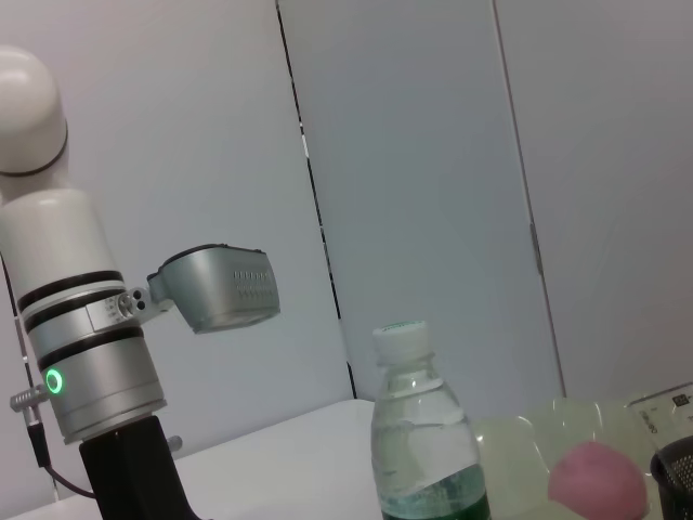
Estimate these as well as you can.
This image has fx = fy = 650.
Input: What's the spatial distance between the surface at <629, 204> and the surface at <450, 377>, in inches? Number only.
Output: 12.5
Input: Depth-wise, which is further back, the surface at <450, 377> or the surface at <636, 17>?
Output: surface at <450, 377>
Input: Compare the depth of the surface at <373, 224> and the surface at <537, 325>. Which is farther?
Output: surface at <373, 224>
